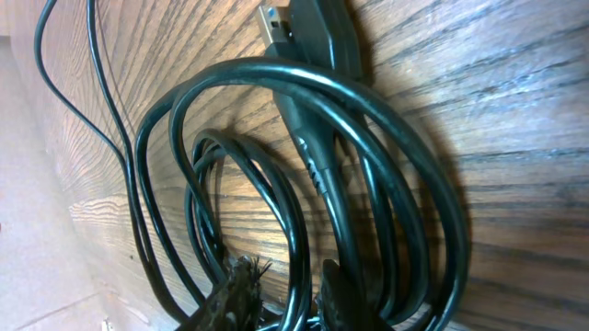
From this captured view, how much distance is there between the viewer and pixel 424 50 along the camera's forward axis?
69 mm

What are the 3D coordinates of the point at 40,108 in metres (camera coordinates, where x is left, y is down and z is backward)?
(0.490, -0.109, -0.576)

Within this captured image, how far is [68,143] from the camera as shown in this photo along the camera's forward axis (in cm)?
46.4

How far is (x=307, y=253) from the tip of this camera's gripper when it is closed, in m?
0.011

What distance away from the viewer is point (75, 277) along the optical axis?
70.5 centimetres

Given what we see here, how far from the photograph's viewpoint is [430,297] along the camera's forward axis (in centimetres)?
8.2

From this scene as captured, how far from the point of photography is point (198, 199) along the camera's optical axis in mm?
146

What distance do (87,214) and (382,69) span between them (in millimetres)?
587

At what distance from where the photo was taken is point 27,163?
67.3cm

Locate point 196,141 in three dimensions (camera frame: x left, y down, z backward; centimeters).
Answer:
(4.5, -1.1, -14.1)

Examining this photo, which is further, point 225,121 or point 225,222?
point 225,222

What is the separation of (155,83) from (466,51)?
16.4 cm

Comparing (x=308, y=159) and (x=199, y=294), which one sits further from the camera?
(x=199, y=294)

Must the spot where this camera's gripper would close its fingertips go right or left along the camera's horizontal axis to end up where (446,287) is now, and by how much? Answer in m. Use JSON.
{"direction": "right", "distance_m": 0.040}

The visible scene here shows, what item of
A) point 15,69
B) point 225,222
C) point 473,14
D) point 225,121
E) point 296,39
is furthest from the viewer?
point 15,69

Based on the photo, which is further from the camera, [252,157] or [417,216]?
[252,157]

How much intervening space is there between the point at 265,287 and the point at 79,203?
561 millimetres

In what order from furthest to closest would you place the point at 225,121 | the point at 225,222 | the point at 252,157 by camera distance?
the point at 225,222
the point at 225,121
the point at 252,157

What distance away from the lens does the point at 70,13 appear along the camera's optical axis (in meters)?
0.263

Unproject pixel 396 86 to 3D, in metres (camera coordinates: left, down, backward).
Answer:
(-0.027, -0.020, -0.076)

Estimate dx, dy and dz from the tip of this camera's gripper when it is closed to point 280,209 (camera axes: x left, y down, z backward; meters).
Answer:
(0.004, -0.019, -0.010)

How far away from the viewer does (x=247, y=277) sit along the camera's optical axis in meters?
0.077

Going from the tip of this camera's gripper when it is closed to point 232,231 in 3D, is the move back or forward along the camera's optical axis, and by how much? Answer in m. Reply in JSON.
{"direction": "forward", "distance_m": 0.061}

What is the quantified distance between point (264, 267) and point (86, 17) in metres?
0.229

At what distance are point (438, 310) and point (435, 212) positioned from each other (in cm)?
2.7

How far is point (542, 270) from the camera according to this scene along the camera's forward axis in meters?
0.063
